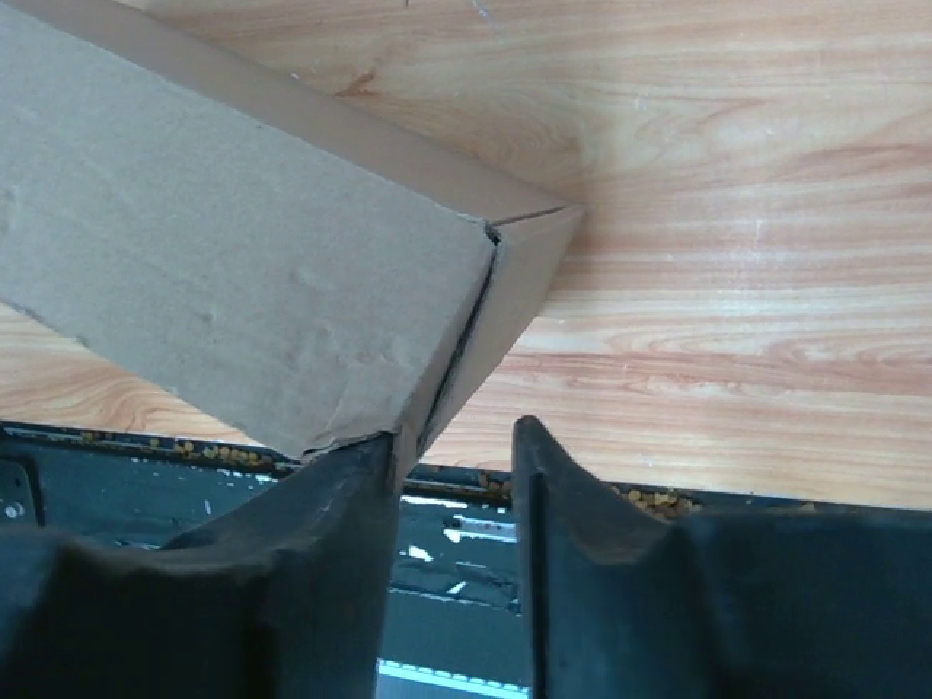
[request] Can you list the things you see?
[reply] I see a cardboard box, a wood-grain surface, dark gripper fingers, a worn dark surface below and small yellowish-brown bits along its edge.
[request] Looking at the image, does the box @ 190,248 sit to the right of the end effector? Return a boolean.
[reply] false
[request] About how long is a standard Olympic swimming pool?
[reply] 50 metres
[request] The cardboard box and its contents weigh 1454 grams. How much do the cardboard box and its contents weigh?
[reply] 1454 grams
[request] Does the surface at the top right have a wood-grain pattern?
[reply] Yes, it has a light wood-grain pattern.
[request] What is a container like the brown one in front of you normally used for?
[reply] It is normally used for packing, storing or shipping things.
